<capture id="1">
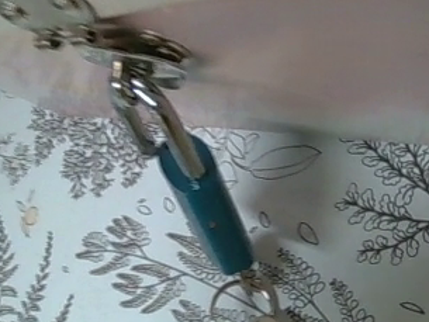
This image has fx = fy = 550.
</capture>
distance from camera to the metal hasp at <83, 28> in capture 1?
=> 91 mm
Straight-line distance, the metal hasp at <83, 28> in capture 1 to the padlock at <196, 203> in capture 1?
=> 42 mm
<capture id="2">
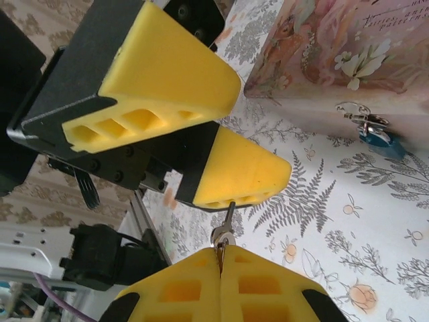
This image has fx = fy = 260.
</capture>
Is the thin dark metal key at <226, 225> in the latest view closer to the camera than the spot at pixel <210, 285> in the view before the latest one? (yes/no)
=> yes
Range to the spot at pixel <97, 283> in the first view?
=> 172 mm
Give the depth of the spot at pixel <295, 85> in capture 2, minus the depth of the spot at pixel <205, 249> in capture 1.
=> 75 mm
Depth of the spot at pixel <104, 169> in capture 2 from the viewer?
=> 132 mm
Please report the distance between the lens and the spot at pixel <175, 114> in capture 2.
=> 79 mm
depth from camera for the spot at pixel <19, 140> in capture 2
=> 95 mm
